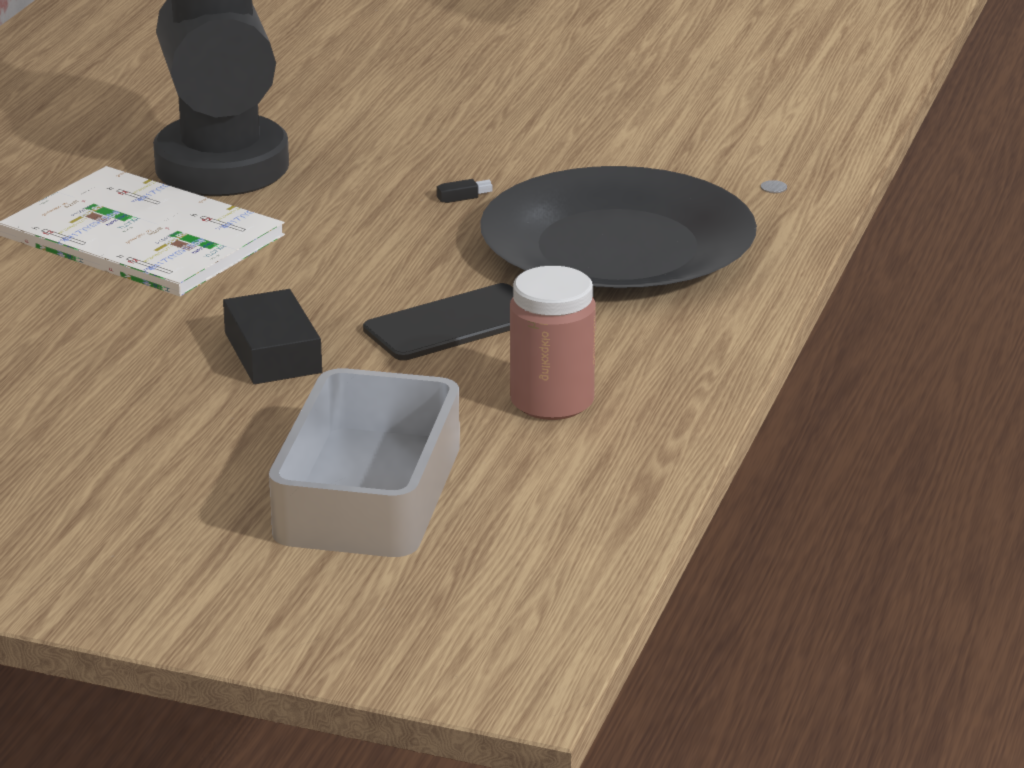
[request] I want to know how far the book at (142, 230) is from the camera. (Unit: feet) Format: JSON
[reply] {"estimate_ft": 8.4}
[request] How far apart are the point at (436, 718) and the point at (932, 409) in real space, point to point? (Unit: feet) Format: JSON
[reply] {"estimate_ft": 6.4}
[request] How far does the camera sit from the jar at (552, 342)? (Unit: feet) Format: JSON
[reply] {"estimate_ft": 7.3}
[request] Which has the larger depth value, the point at (251, 60) or the point at (932, 409)? Format: JSON
[reply] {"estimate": "point at (932, 409)"}
